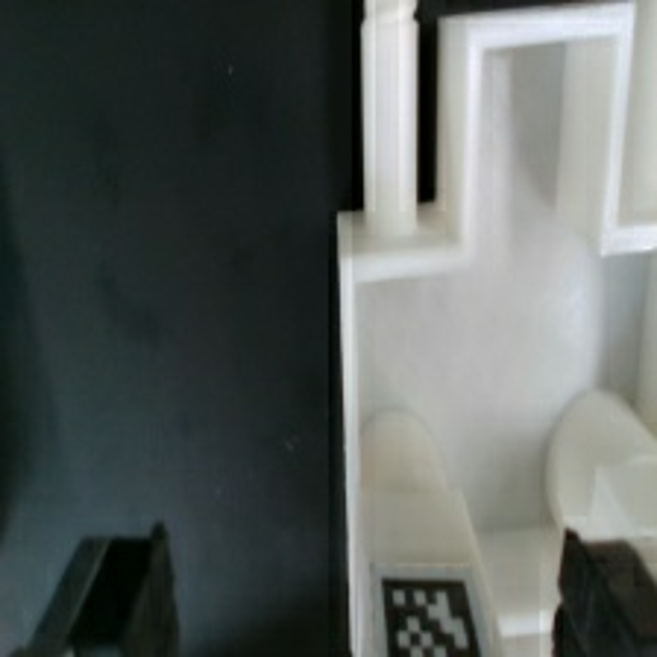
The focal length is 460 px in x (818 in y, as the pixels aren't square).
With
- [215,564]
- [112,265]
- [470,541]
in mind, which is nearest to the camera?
[470,541]

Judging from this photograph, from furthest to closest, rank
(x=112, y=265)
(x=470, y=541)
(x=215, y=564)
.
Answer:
(x=215, y=564)
(x=112, y=265)
(x=470, y=541)

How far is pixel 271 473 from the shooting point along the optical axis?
0.529 ft

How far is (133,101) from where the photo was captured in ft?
0.446

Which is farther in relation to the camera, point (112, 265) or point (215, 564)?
point (215, 564)

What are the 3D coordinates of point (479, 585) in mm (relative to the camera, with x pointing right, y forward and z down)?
(34, 109, 34)

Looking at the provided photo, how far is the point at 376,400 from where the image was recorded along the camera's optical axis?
15.6 centimetres

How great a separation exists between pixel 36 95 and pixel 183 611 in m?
0.108

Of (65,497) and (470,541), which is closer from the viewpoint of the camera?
(470,541)

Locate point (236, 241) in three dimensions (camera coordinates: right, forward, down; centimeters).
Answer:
(-3.0, 14.5, -1.4)

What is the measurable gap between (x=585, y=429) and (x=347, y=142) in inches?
3.81

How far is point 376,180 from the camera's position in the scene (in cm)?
12.5

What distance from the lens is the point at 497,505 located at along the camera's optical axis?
0.165 metres

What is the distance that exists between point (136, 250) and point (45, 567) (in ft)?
0.256

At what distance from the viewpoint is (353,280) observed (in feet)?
0.390

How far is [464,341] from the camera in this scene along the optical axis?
0.504 feet

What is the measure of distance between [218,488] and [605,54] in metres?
0.137

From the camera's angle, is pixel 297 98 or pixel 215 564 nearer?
pixel 297 98

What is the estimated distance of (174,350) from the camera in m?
0.151

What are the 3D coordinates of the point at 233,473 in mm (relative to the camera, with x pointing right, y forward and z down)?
(-35, 161, 29)

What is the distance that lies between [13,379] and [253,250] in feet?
0.274

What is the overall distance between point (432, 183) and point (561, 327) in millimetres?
53

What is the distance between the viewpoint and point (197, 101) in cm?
13.6
